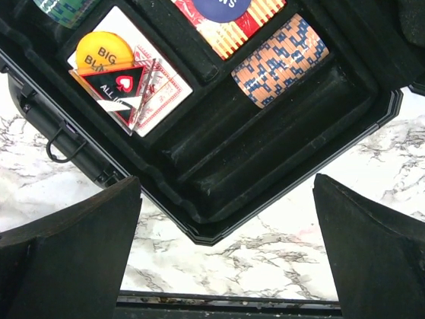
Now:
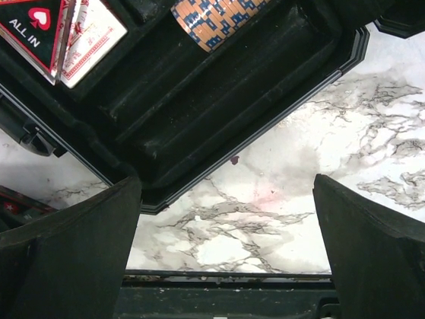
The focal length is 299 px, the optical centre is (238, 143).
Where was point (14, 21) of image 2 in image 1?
[104, 86]
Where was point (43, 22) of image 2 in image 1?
[127, 86]
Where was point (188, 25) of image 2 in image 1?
[247, 88]
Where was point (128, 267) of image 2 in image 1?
[176, 291]
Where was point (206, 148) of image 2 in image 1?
[257, 187]
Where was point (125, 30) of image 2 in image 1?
[191, 90]
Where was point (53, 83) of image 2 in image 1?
[130, 134]
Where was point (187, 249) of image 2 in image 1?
[232, 275]
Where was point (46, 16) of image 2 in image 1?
[130, 82]
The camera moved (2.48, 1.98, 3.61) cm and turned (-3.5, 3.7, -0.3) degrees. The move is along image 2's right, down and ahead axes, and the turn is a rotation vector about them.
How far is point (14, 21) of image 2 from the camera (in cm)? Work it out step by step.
Same point in image 1: (104, 86)
Lens distortion: small
Corrected for the turn = (104, 86) rotated by (3.5, -3.7, 0.3) degrees = (78, 64)
Shift in x = 78 − 14 = 64 px
Pixels from centre = 78 − 238 = -160 px
Depth = (focal length × move right − pixels from centre × move ahead) ÷ shift = (299 × 2.48 − (-160) × 3.61) ÷ 64 = (741.52 − (-577.6)) ÷ 64 = 1319.12 ÷ 64 = 20.6 cm
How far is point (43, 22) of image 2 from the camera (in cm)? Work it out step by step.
Same point in image 1: (127, 86)
Lens distortion: small
Corrected for the turn = (127, 86) rotated by (3.5, -3.7, 0.3) degrees = (103, 64)
Shift in x = 103 − 43 = 60 px
Pixels from centre = 103 − 238 = -135 px
Depth = (focal length × move right − pixels from centre × move ahead) ÷ shift = (299 × 2.48 − (-135) × 3.61) ÷ 60 = (741.52 − (-487.35)) ÷ 60 = 1228.87 ÷ 60 = 20.5 cm
